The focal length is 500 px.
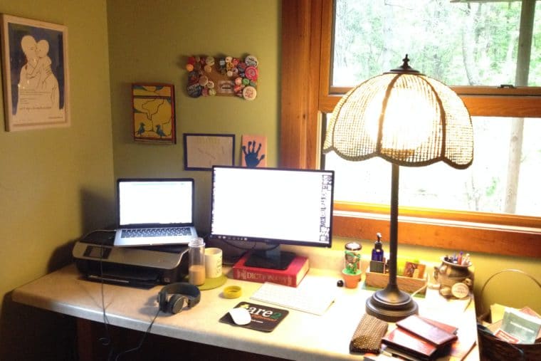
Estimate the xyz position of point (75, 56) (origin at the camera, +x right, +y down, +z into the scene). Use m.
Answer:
(-0.78, -0.50, 1.99)

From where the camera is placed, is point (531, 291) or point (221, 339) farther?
point (531, 291)

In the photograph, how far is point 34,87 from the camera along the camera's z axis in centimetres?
179

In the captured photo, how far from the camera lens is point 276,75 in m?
1.99

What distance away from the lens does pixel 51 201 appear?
1914 millimetres

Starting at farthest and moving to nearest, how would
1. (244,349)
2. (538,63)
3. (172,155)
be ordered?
(172,155) → (538,63) → (244,349)

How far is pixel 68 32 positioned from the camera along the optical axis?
6.37ft

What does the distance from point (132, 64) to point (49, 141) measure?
0.51 meters

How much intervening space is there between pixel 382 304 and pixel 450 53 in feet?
3.12

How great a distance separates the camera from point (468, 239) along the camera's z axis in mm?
1831

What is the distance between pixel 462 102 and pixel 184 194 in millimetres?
1098

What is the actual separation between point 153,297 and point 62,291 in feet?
1.09

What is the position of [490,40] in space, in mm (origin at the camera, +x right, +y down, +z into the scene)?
(794, -507, 1796)

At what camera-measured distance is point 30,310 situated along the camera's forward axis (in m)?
1.88

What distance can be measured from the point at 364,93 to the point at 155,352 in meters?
1.49

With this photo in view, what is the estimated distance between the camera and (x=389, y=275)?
1.71 m

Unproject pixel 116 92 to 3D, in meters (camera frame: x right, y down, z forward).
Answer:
(-0.68, -0.39, 2.20)

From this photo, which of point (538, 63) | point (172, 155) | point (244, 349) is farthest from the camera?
point (172, 155)

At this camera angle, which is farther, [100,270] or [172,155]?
[172,155]

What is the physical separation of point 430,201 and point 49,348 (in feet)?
5.35

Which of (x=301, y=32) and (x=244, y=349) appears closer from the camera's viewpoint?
(x=244, y=349)

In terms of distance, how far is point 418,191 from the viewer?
1.97 m

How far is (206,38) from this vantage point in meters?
2.04
